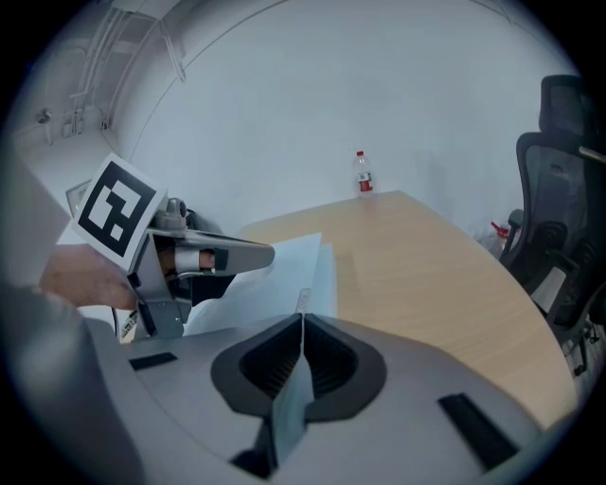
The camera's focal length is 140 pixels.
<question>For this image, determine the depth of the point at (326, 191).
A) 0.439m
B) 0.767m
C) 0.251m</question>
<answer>B</answer>
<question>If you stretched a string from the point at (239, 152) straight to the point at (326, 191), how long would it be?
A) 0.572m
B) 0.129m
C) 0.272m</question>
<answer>A</answer>
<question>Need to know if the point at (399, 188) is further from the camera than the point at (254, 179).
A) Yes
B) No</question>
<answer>B</answer>
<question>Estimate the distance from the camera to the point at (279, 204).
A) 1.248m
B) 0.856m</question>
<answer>B</answer>
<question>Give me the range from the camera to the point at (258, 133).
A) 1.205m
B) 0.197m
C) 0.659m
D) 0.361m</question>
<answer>C</answer>
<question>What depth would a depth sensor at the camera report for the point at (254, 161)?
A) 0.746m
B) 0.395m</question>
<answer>A</answer>
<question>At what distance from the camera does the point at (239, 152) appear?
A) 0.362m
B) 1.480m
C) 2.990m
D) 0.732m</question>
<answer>D</answer>
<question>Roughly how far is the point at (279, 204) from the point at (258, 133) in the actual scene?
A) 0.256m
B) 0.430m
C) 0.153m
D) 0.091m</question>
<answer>B</answer>
